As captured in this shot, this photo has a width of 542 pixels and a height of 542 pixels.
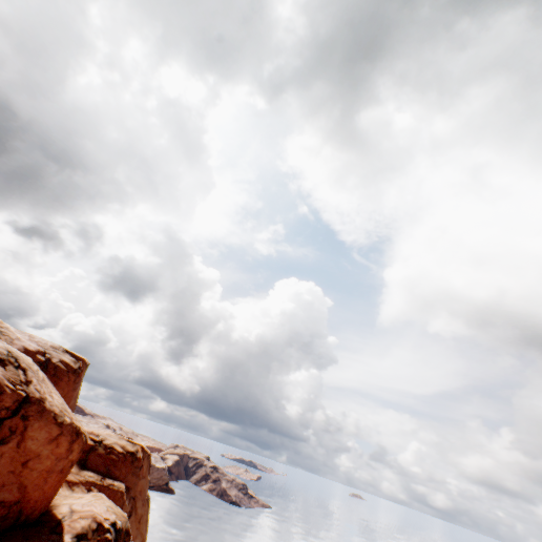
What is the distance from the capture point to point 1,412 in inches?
923

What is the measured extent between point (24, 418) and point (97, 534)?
11388 millimetres

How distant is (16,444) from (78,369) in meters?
13.2

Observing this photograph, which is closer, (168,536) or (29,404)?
(29,404)

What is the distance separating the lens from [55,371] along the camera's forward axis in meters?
34.2

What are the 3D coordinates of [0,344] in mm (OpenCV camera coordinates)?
(-23238, 6362, 27071)

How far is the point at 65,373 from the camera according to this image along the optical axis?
35.4 metres

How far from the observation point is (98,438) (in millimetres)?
44795

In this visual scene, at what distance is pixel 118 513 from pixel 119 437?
21015mm

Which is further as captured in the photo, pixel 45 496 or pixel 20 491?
pixel 45 496

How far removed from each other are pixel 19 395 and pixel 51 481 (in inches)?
331

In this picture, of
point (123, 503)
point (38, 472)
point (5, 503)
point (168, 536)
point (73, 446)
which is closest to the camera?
point (5, 503)

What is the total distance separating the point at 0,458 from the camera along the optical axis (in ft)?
77.9

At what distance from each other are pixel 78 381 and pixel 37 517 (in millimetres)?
13882

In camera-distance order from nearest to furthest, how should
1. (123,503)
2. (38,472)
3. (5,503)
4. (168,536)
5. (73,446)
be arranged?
1. (5,503)
2. (38,472)
3. (73,446)
4. (123,503)
5. (168,536)

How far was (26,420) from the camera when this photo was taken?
2546cm

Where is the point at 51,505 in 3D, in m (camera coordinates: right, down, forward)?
(-19.98, 21.43, 28.46)

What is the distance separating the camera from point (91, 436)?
44246mm

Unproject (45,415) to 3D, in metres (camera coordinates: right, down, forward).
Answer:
(-19.30, 12.42, 26.98)

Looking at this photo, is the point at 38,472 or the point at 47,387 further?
the point at 47,387

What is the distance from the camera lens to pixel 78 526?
25.8 m

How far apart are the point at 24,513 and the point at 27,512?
10.4 inches

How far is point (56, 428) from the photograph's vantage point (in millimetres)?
27610
